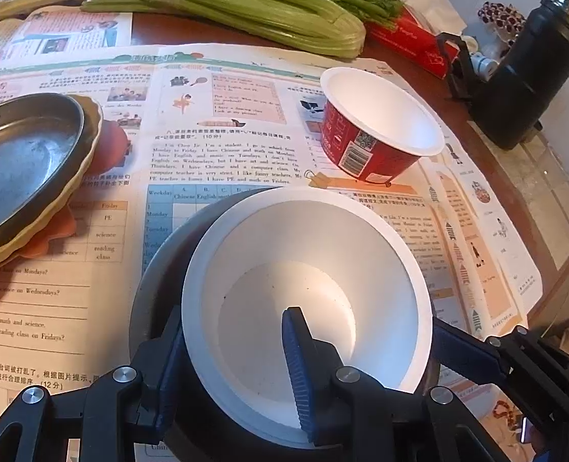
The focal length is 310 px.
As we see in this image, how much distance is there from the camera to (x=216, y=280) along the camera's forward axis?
0.128 metres

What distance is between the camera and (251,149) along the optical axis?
0.742 ft

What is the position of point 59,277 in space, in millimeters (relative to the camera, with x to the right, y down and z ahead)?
(-124, 26, 140)

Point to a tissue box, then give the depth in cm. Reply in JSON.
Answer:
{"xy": [415, 38], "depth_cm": 42.0}

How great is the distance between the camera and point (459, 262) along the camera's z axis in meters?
0.235

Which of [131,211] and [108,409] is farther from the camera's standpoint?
[131,211]

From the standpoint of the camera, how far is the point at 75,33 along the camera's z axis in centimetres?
26.9

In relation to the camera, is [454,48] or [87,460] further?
[454,48]

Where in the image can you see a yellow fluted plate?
(79, 185)

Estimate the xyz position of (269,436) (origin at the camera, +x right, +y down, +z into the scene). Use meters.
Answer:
(-0.003, 0.067, 0.087)

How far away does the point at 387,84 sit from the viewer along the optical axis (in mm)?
251

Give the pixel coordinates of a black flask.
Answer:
(527,73)

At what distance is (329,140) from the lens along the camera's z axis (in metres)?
0.235

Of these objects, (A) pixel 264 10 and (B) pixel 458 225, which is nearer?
(B) pixel 458 225

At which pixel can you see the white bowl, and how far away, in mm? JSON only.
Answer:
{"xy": [297, 273], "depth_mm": 165}

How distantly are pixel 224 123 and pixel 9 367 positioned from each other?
8.80 inches

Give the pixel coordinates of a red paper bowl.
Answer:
[377,124]

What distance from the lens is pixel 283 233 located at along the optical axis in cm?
15.0

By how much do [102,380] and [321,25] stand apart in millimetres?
400

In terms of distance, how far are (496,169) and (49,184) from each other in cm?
47.9

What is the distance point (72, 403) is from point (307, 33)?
1.329 ft

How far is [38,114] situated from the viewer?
15.5 cm
